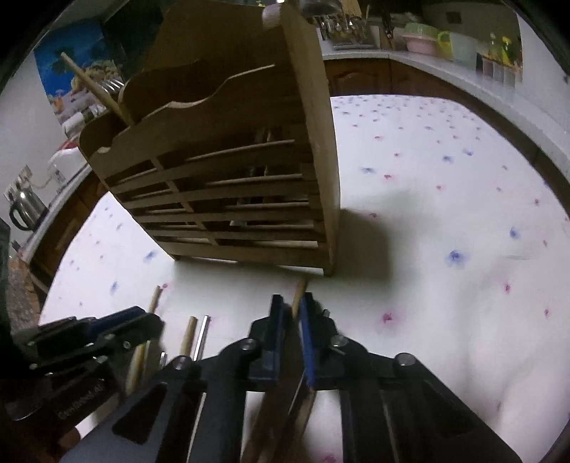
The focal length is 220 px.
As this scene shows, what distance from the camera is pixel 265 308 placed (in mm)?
130

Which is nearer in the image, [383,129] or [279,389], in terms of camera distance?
[279,389]

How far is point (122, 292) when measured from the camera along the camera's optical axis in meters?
0.17

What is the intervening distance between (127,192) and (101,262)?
6.91 inches

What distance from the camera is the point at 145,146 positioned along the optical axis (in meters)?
0.08

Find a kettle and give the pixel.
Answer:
(21, 210)

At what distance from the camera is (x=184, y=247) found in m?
0.15

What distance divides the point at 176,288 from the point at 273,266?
0.08 metres

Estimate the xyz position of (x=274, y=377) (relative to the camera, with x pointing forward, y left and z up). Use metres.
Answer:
(0.063, 0.005, -0.044)

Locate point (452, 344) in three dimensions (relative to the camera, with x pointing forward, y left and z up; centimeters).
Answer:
(8.6, -8.9, -5.4)

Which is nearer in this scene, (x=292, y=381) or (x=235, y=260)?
(x=292, y=381)

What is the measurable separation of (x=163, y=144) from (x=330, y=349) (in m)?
0.11

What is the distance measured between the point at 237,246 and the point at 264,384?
8.5 cm

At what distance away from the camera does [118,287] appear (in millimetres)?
173

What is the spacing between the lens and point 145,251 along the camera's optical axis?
0.638 ft

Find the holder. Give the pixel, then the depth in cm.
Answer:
(163,129), 6.9 cm

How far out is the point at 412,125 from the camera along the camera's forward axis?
9.03 inches

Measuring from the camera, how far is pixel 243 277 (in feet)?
0.48

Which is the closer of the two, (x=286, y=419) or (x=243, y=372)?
(x=243, y=372)
